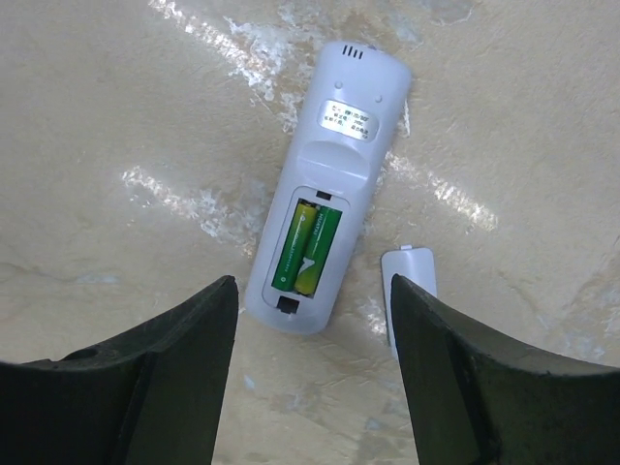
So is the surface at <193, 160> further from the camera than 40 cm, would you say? No.
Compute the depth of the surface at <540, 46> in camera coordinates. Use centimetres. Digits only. 18.3
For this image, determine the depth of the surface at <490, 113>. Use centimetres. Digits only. 18.8
